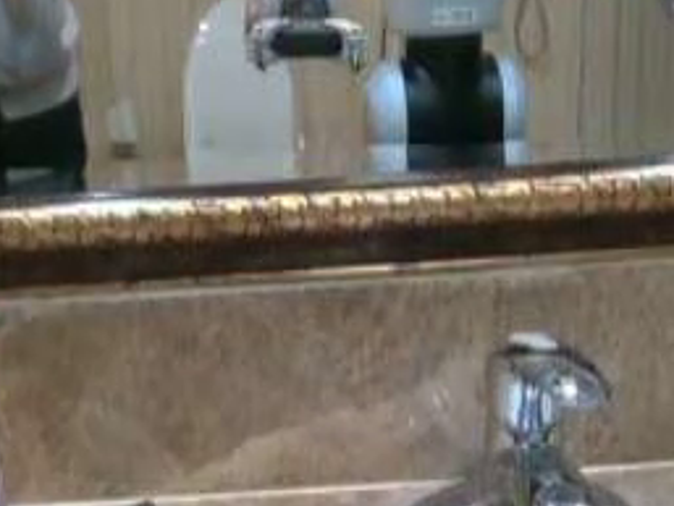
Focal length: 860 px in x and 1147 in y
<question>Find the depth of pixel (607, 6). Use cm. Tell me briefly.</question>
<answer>Pixel (607, 6) has a depth from the camera of 258.0 cm.</answer>
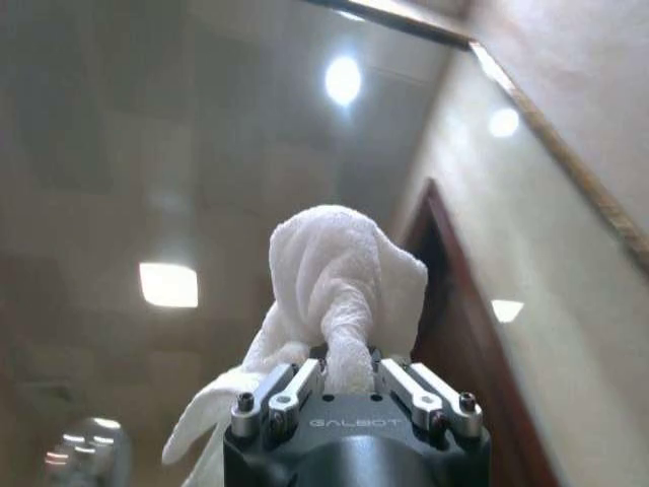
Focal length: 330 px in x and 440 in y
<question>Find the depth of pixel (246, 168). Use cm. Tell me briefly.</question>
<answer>Pixel (246, 168) has a depth from the camera of 124.8 cm.</answer>
